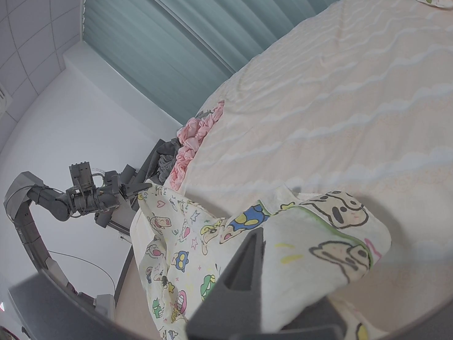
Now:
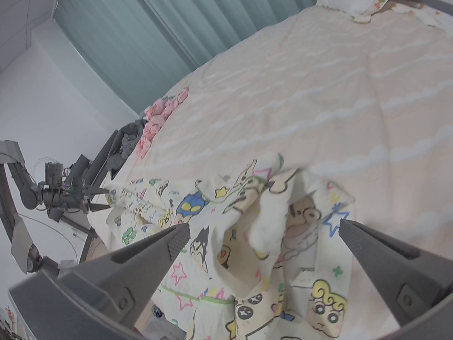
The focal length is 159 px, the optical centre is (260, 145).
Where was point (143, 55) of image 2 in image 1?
[177, 65]
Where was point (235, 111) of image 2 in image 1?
[287, 165]
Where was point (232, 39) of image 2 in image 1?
[268, 38]
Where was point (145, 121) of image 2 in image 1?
[180, 144]
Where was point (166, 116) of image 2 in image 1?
[201, 139]
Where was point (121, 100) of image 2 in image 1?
[162, 110]
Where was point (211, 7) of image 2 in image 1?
[239, 7]
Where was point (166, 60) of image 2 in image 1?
[200, 68]
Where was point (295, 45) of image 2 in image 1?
[362, 43]
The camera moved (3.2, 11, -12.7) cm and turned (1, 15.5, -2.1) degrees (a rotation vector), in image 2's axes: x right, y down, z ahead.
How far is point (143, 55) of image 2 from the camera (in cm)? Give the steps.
Match in image 1: (177, 65)
Lens distortion: too large to triangulate
Depth ≈ 146.9 cm
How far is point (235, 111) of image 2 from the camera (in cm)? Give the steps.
Match in image 1: (287, 165)
Lens distortion: small
Without the rotation = (287, 165) rotated by (-1, -15.5, 2.1) degrees = (243, 168)
Shift in y = 168 - 111 = 57 px
Pixels from centre = 168 - 145 = 23 px
Depth = (focal length × move down - pixels from centre × move ahead) / shift = (159 × 11 - 23 × (-12.7)) / 57 = (1749 - (-292.1)) / 57 = 2041.1 / 57 = 35.8 cm
